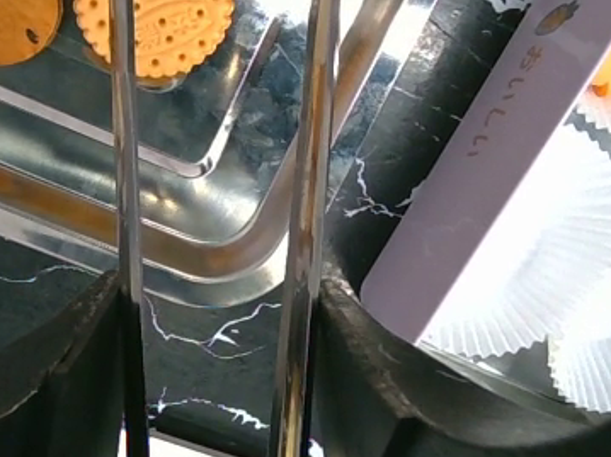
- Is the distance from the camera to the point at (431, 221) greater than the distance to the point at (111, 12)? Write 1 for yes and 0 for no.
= 1
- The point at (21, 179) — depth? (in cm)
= 21.4
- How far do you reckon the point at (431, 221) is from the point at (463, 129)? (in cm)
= 3.5
